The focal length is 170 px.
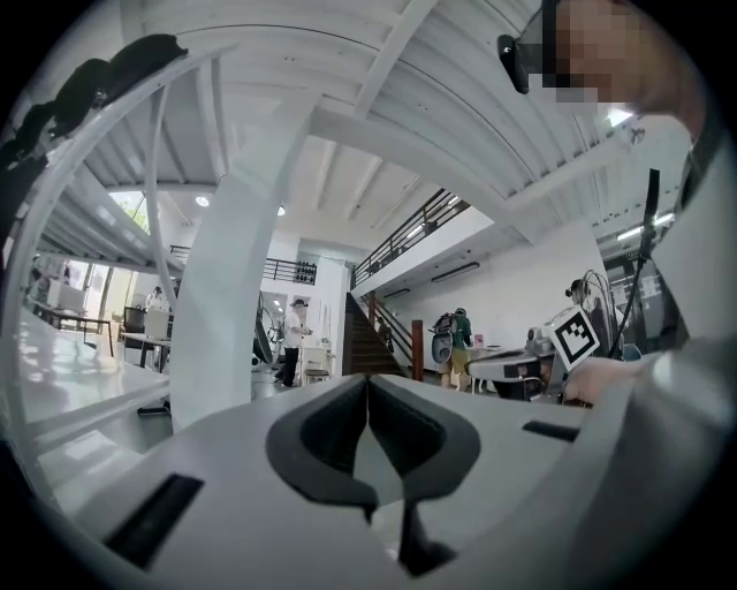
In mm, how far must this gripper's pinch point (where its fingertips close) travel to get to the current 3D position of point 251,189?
725

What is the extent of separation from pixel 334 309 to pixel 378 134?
7.571ft

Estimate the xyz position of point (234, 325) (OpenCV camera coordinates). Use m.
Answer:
(-0.386, 0.095, 0.424)

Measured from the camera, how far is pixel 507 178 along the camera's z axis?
1373 millimetres

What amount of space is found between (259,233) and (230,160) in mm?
362

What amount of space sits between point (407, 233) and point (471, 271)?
5.782ft

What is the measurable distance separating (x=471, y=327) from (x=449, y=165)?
321.4 cm

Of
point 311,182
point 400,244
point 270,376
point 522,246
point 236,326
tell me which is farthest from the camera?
point 311,182

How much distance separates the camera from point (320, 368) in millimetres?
2566

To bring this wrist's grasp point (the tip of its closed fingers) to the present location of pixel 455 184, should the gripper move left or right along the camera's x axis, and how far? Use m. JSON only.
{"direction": "right", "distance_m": 0.794}

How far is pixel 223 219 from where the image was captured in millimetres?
451

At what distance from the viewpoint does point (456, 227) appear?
2.458 metres

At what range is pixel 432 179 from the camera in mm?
1319

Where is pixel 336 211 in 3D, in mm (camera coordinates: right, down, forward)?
(-1296, -3331, 6664)

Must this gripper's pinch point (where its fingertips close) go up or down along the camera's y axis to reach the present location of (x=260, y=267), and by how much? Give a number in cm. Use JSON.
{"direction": "up", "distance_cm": 15.3}

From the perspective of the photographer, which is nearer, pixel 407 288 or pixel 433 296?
pixel 433 296

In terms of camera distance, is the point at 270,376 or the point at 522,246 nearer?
the point at 522,246

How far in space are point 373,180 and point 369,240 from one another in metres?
2.657

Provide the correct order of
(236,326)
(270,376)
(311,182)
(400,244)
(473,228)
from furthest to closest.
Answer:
(311,182) > (400,244) > (270,376) > (473,228) > (236,326)

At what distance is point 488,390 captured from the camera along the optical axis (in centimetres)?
243.0

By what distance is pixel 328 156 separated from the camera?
4197mm

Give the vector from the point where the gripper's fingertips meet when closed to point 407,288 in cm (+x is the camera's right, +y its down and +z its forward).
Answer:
(115.4, -17.6, 504.4)

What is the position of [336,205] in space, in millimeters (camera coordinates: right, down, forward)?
(-1244, -3425, 6347)

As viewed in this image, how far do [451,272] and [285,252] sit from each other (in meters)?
5.466

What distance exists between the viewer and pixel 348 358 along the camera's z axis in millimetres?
2442

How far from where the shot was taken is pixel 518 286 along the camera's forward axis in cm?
255.8

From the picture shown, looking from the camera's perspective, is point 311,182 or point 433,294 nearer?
point 433,294
